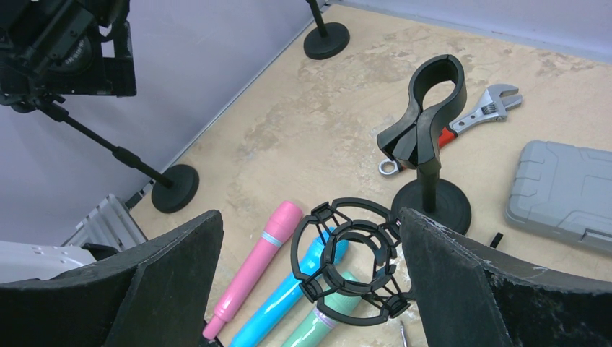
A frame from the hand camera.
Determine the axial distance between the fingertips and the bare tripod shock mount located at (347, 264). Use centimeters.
The bare tripod shock mount located at (347, 264): 14.3 cm.
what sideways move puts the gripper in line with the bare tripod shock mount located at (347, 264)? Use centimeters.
Looks like 5.5 cm right.
